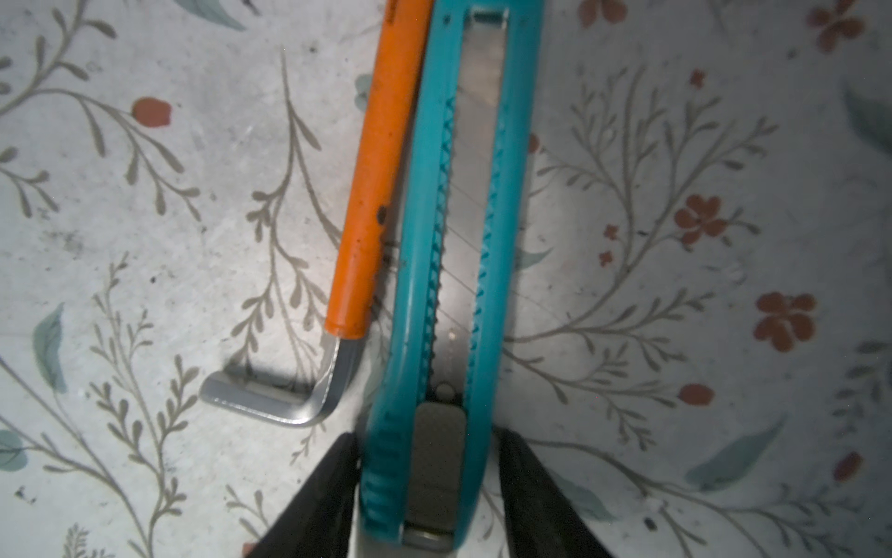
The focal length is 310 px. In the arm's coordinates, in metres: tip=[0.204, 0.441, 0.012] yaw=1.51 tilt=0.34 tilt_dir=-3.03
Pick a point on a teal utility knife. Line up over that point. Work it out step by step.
Teal utility knife: pixel (429, 433)
Spot straight below the gripper: (427, 450)
Offset right in the picture: about 0.001 m
Offset up in the picture: about 0.012 m
Picture right, in the arm's axes = (cos(yaw), sin(yaw)) = (cos(1.51), sin(1.51)) = (0.061, 0.998)
Picture up, in the arm's axes = (-sin(yaw), cos(yaw)) = (-0.998, 0.061)
Move = offset right * picture right + offset up * picture up = 0.001 * (0.061, 0.998) + 0.012 * (-0.998, 0.061) = (-0.012, 0.002) m
New position = tip + move = (0.204, 0.441) + (-0.012, 0.002) = (0.192, 0.443) m
Length of the move = sqrt((-0.012)^2 + 0.002^2) = 0.012 m
Lined up before moving (within 0.02 m)? 0.012 < 0.02, so yes
